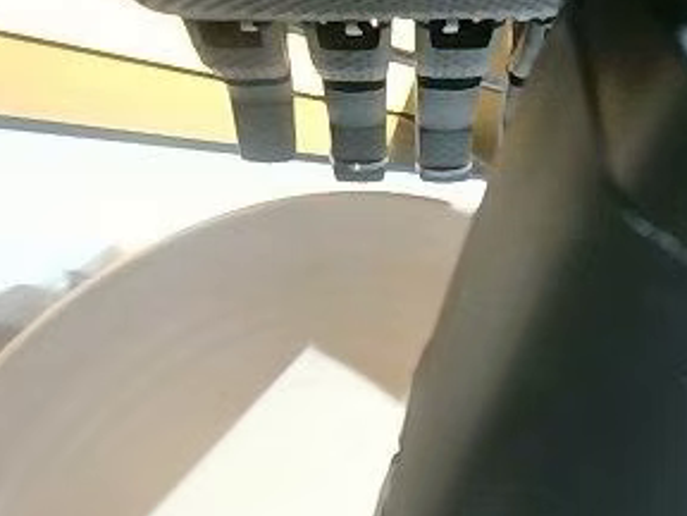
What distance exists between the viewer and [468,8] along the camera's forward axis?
7.9 cm

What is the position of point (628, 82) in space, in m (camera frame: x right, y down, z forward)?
(0.020, -0.012, 0.048)

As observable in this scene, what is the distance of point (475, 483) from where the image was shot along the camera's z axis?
0.065 m

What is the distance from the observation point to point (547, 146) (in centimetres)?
5.6

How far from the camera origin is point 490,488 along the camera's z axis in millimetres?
64

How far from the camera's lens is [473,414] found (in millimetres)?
64

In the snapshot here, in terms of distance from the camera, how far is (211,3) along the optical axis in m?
0.078

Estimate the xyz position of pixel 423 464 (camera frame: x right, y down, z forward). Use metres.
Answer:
(0.008, 0.020, 0.072)

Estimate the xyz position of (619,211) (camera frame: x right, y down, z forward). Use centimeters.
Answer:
(2.0, -0.3, 5.0)

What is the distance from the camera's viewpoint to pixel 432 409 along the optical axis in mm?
71

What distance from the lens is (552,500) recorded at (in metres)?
0.062

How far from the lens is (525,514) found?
0.208 ft
